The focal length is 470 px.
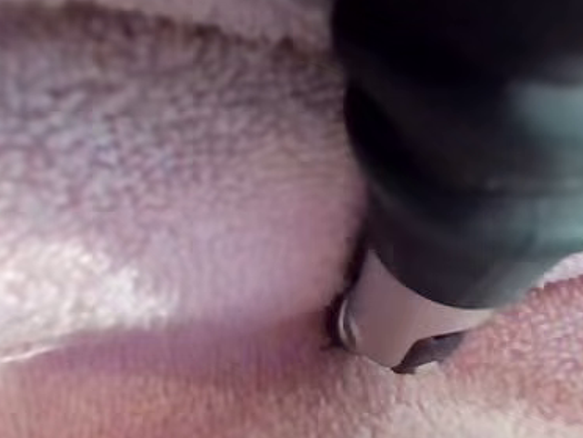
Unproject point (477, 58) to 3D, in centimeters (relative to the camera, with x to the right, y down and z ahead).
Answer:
(2.2, -1.9, 5.6)

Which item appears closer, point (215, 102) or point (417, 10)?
point (417, 10)

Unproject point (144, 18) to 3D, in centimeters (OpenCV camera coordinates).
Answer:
(-2.3, -3.2, 7.5)

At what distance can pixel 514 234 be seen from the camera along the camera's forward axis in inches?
2.93

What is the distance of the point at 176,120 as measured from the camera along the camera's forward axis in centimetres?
8.3

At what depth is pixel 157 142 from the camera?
0.274 feet

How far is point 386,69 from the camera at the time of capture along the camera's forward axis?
0.205ft

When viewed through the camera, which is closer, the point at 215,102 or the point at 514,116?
the point at 514,116

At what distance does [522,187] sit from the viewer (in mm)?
68

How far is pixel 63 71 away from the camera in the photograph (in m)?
0.075

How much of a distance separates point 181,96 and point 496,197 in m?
0.054

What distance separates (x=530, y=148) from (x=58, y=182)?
75 millimetres

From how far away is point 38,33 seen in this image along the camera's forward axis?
7.1 centimetres

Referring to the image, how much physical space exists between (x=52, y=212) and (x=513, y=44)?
0.253 ft

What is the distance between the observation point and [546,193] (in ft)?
0.227

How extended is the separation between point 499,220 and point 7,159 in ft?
0.261

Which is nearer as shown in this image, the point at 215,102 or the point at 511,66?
the point at 511,66
